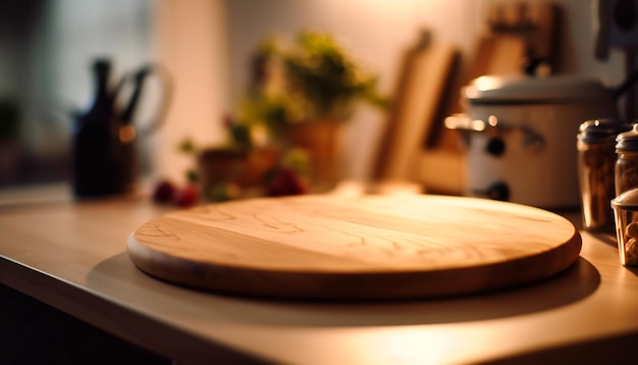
Now determine: the glass jar with cork lid at (597, 171) or the terracotta plant pot at (234, 166), which is farther from the camera?
the terracotta plant pot

From where the camera is, is the surface at (603, 233) the more distant one compared to the potted green plant at (307, 96)? Write 1 for yes and 0 for no.
0

Is the surface at (335, 308) farther from the camera than the surface at (431, 19), or is it the other way around?
the surface at (431, 19)

What's the straight distance from the potted green plant at (307, 96) over to the terracotta plant pot at (234, 166)?
0.3 m

From this vantage point, how far off is the surface at (263, 155)?
2.1 m

